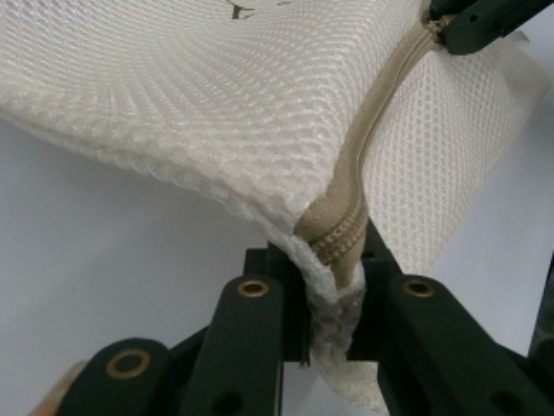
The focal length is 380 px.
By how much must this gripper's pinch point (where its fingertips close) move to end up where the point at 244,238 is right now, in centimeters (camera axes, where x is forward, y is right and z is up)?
(0.9, -2.0, -0.2)

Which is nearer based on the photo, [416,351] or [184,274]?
[416,351]

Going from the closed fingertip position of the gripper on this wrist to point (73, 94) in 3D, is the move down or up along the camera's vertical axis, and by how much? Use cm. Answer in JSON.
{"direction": "up", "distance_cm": 3.7}

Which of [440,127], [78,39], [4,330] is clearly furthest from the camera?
[440,127]

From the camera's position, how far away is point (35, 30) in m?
0.11

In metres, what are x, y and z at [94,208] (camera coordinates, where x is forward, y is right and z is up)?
(0.120, -0.059, 0.000)

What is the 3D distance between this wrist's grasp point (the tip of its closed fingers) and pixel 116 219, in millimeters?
61

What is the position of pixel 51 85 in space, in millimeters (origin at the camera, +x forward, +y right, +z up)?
(99, -60, 32)

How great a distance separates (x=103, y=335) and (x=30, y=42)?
0.09 m

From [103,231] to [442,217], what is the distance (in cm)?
13.1

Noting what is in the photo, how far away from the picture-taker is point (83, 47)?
0.12m

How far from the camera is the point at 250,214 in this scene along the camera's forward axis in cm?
7.6

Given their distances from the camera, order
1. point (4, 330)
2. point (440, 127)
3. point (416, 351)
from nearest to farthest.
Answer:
point (416, 351)
point (4, 330)
point (440, 127)

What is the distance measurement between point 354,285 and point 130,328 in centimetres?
6.7

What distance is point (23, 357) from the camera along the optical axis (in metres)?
0.09

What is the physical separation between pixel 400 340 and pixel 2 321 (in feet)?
0.32

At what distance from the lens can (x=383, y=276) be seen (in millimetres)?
77

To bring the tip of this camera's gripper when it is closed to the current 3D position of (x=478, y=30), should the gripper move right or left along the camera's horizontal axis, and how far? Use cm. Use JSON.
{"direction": "right", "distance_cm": 7.7}

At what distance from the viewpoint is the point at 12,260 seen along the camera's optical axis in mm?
104

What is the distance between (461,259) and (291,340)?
11.7cm

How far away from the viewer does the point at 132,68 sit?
0.389ft

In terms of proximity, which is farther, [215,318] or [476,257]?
[476,257]

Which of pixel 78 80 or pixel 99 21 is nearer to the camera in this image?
pixel 78 80

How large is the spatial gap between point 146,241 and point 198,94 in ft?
0.17

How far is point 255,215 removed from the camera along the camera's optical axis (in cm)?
7.6

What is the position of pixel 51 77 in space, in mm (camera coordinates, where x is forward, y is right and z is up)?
(102, -62, 36)

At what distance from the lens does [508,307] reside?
0.520 feet
